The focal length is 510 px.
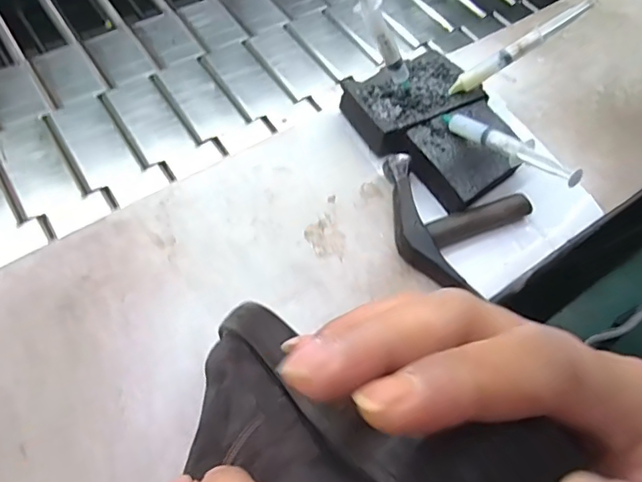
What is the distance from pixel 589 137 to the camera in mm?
527

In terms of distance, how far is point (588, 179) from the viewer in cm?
50.1

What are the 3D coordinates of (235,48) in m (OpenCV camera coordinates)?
(-0.109, -0.244, 0.646)

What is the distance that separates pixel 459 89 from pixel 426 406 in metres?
0.44

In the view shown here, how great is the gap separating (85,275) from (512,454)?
0.37 m

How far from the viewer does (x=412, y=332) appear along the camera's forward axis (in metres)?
0.14

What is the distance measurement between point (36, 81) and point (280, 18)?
0.31 metres

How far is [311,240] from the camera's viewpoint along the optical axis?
0.44m

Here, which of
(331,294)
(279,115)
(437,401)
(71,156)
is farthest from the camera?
(279,115)

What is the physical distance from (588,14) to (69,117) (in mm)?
613

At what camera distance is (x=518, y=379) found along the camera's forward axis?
0.397 feet

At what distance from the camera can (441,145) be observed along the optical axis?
0.47 m

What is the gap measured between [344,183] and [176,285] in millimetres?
178

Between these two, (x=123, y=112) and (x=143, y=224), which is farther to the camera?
(x=123, y=112)

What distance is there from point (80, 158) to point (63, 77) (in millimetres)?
125

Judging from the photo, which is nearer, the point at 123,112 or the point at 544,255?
the point at 544,255

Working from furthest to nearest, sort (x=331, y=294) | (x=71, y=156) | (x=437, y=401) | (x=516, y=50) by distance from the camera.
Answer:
(x=71, y=156), (x=516, y=50), (x=331, y=294), (x=437, y=401)

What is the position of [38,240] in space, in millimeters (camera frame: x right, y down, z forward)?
(-268, 0, 483)

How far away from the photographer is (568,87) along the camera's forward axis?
56.0cm

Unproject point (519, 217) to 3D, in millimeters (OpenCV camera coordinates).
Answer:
(183, -22, 469)

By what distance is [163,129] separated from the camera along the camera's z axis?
1.849ft

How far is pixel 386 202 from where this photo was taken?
1.539 feet

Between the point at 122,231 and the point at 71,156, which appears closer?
the point at 122,231
